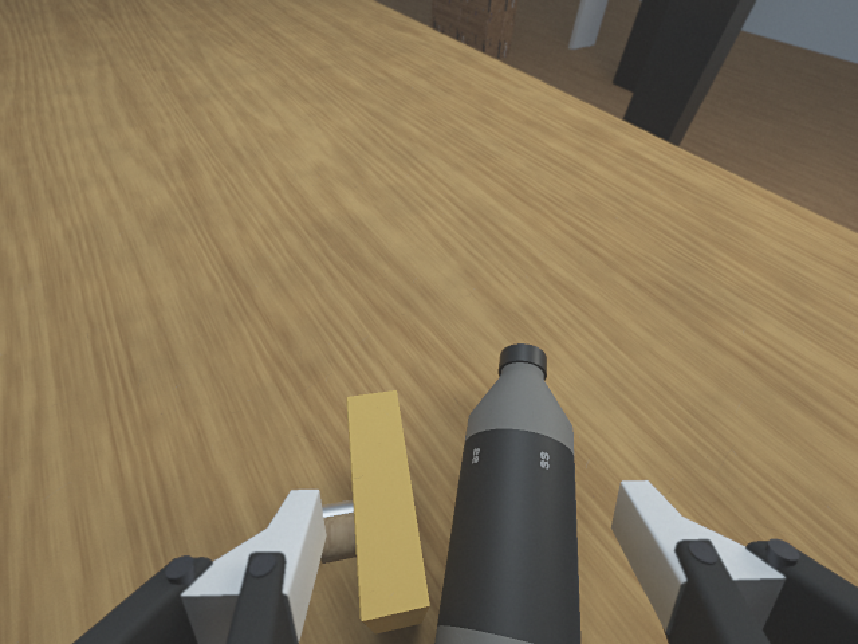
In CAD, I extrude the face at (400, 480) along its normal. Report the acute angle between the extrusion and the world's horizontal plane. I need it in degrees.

90°

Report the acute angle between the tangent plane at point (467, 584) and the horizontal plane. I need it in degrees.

46°

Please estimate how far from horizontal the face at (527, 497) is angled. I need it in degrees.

0°

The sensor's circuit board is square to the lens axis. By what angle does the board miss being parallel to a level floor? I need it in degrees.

40°

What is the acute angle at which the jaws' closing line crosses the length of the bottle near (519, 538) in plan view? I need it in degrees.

77°

